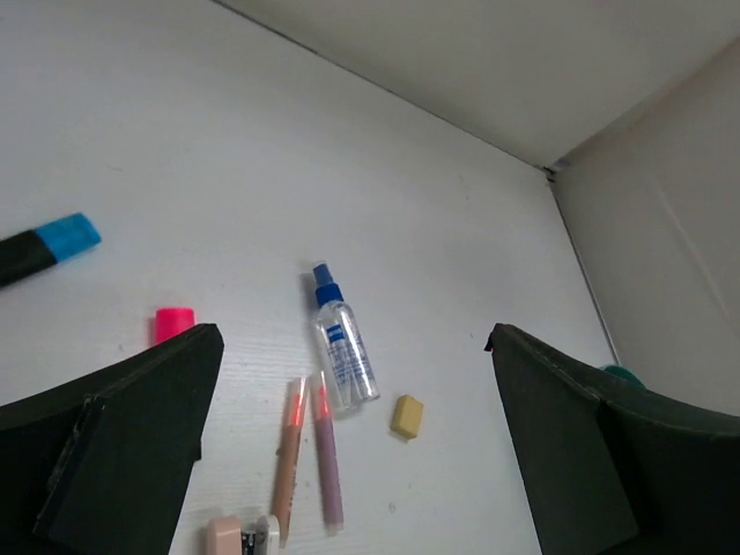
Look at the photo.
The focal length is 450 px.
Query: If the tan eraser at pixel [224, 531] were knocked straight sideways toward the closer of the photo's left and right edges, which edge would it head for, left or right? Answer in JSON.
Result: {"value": "left"}
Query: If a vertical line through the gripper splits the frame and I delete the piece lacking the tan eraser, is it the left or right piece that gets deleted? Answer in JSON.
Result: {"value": "right"}
